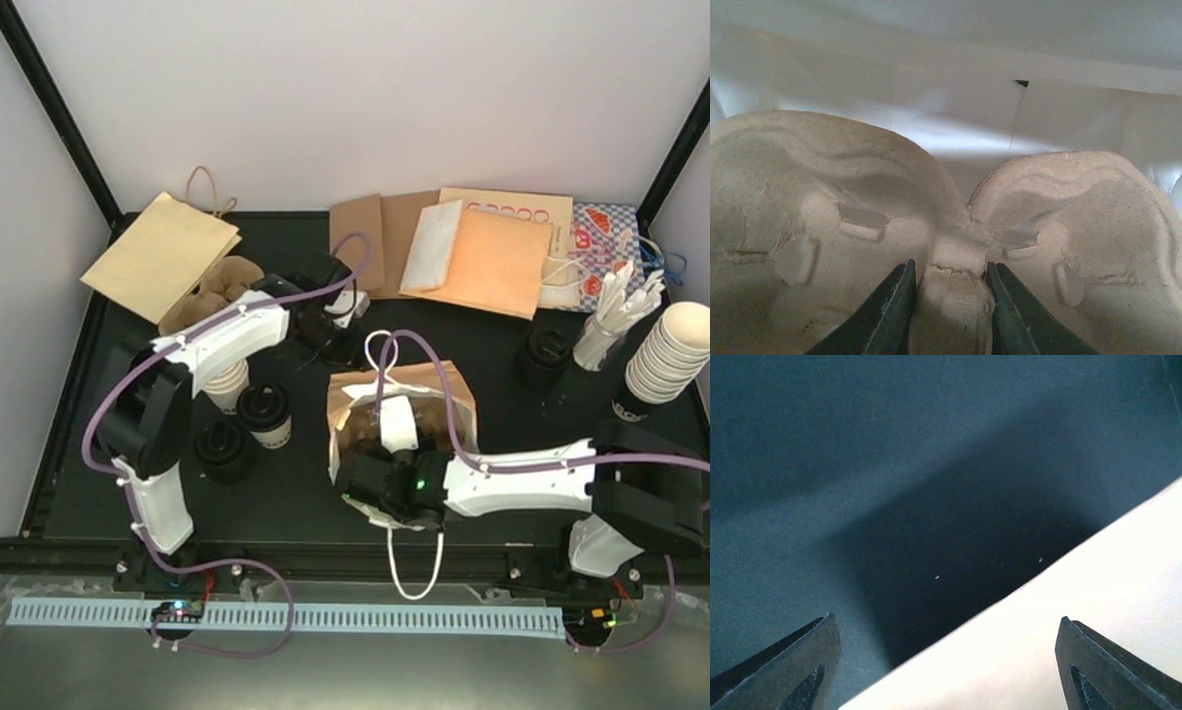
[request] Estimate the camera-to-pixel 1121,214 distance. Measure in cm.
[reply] 8.2 cm
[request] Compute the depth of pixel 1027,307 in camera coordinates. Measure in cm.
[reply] 6.6 cm
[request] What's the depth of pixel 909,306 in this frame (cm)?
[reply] 8.4 cm
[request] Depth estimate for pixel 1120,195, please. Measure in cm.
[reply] 7.9 cm
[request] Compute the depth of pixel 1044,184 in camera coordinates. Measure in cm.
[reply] 7.1 cm
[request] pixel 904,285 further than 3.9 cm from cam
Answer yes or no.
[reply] yes
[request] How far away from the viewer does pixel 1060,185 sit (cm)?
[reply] 7.2 cm
